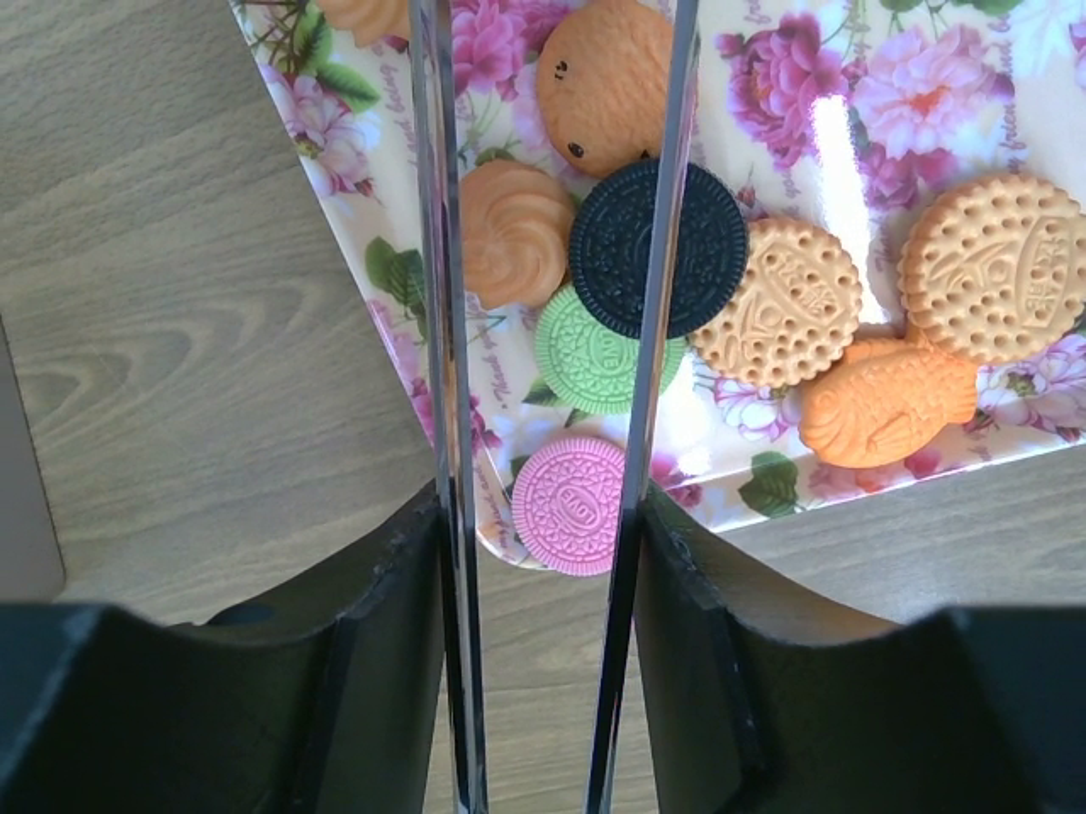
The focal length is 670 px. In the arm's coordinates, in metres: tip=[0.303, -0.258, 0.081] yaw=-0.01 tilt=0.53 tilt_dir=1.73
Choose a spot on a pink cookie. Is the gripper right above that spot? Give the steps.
Pink cookie: at (567, 490)
Going straight down, the gripper lands at: (561, 402)
Error right in the picture ≈ 0.002 m
Error up in the picture ≈ -0.029 m
Picture right, in the arm's axes = (cos(yaw), sin(yaw)) = (cos(-0.01), sin(-0.01)) = (1.000, -0.010)
Picture up, in the arm's axes = (-sin(yaw), cos(yaw)) = (0.010, 1.000)
Move = error right × picture right + error up × picture up = 0.002 × (1.000, -0.010) + (-0.029) × (0.010, 1.000) = (0.002, -0.029) m
Target = tip + move = (0.303, -0.258) + (0.002, -0.029) = (0.305, -0.287) m
Length of the move = √(0.002² + (-0.029)²) = 0.029 m
Lined up (within 0.02 m)? 0.029 ≥ 0.02, so no
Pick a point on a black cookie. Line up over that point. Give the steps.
Black cookie: at (613, 228)
Going straight down, the gripper lands at: (561, 402)
Error right in the picture ≈ 0.015 m
Error up in the picture ≈ 0.053 m
Picture right, in the arm's axes = (cos(yaw), sin(yaw)) = (cos(-0.01), sin(-0.01)) = (1.000, -0.010)
Picture up, in the arm's axes = (-sin(yaw), cos(yaw)) = (0.010, 1.000)
Move = error right × picture right + error up × picture up = 0.015 × (1.000, -0.010) + 0.053 × (0.010, 1.000) = (0.016, 0.053) m
Target = tip + move = (0.303, -0.258) + (0.016, 0.053) = (0.319, -0.205) m
Length of the move = √(0.016² + 0.053²) = 0.055 m
Lined up before the move (within 0.02 m)? 0.055 ≥ 0.02, so no
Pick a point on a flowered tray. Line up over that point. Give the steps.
Flowered tray: at (845, 109)
Going straight down, the gripper lands at: (561, 402)
Error right in the picture ≈ 0.074 m
Error up in the picture ≈ 0.082 m
Picture right, in the arm's axes = (cos(yaw), sin(yaw)) = (cos(-0.01), sin(-0.01)) = (1.000, -0.010)
Picture up, in the arm's axes = (-sin(yaw), cos(yaw)) = (0.010, 1.000)
Move = error right × picture right + error up × picture up = 0.074 × (1.000, -0.010) + 0.082 × (0.010, 1.000) = (0.075, 0.081) m
Target = tip + move = (0.303, -0.258) + (0.075, 0.081) = (0.378, -0.177) m
Length of the move = √(0.075² + 0.081²) = 0.110 m
Lined up before the move (within 0.02 m)? 0.110 ≥ 0.02, so no
